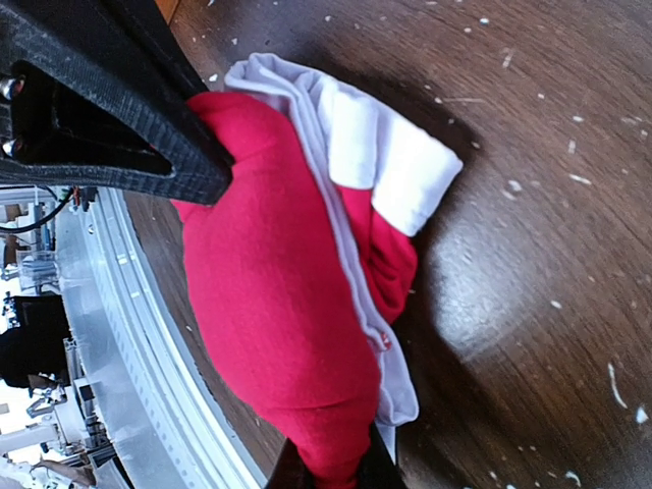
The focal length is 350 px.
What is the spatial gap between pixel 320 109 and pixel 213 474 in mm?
220

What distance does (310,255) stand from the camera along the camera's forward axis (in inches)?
2.75

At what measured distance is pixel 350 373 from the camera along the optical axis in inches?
2.61

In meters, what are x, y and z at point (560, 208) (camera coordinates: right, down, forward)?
(0.048, -0.007, 0.061)

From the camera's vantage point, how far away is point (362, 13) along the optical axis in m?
0.085

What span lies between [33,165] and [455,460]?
14.5 cm

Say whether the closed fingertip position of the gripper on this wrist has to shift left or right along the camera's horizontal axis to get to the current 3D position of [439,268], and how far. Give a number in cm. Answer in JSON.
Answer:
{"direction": "right", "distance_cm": 2.5}

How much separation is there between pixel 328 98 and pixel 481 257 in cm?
5.2

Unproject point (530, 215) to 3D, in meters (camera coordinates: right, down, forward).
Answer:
(0.043, -0.006, 0.065)

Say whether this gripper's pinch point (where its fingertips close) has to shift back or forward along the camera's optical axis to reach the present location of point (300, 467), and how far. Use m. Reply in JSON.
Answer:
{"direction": "back", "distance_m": 0.028}

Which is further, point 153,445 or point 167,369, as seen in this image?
point 153,445

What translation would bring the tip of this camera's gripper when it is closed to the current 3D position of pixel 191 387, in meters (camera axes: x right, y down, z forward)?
(-0.083, 0.030, 0.088)

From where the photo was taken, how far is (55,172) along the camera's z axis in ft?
0.241

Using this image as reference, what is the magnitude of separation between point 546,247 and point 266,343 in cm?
6.2

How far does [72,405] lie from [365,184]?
3.290ft

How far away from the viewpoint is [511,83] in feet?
0.209

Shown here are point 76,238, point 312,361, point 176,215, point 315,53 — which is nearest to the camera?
point 312,361

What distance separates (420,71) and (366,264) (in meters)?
0.050

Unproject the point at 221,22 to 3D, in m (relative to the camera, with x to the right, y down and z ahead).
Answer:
(-0.049, -0.099, 0.129)

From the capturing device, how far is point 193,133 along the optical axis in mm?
73

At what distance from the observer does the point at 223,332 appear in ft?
0.232

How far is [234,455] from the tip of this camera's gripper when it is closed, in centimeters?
10.6

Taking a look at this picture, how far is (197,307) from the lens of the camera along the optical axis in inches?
3.05

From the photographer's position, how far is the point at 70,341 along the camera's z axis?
1.844ft

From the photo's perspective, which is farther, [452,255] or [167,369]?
[167,369]

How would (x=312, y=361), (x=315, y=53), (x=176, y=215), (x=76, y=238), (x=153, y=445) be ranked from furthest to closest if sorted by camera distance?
1. (x=76, y=238)
2. (x=153, y=445)
3. (x=176, y=215)
4. (x=315, y=53)
5. (x=312, y=361)

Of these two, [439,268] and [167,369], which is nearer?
[439,268]
